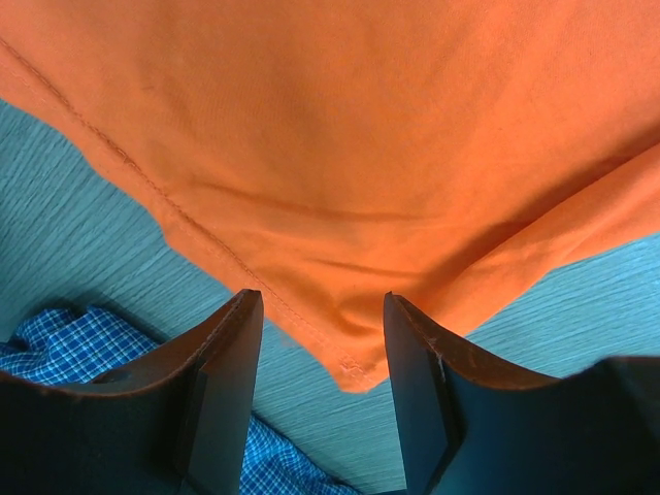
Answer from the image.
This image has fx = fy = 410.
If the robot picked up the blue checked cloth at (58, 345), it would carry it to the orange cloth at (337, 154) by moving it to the right in the frame.
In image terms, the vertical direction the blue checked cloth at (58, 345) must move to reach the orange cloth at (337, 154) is up.
